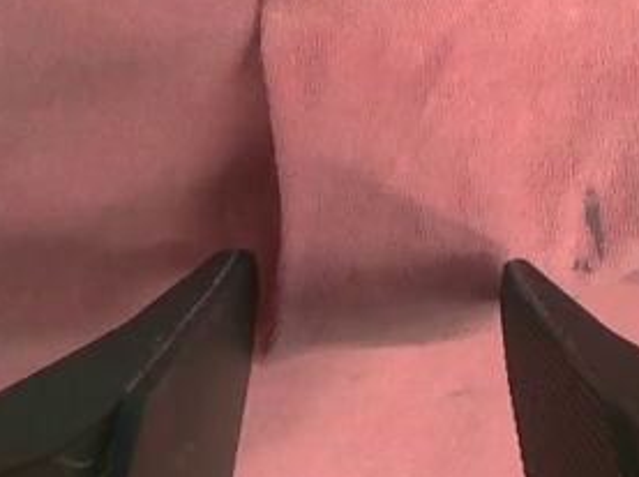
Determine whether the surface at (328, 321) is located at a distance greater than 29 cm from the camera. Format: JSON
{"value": false}
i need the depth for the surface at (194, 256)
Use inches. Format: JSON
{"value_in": 6}
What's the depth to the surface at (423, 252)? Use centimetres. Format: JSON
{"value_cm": 16}
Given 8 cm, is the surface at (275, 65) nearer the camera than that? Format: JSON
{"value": false}
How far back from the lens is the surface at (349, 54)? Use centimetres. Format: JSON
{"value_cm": 14}
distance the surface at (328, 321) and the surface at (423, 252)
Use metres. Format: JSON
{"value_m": 0.02}
